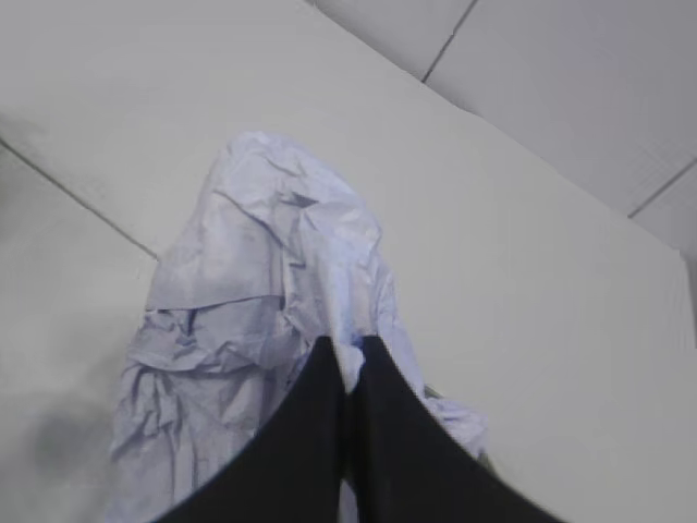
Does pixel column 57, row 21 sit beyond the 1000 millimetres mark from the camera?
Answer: Nope
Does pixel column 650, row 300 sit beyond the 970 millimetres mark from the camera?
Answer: Nope
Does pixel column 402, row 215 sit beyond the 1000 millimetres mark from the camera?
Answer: Nope
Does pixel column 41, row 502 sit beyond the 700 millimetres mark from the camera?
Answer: Nope
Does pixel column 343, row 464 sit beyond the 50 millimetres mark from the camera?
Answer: Yep
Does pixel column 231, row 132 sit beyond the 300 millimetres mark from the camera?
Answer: Yep
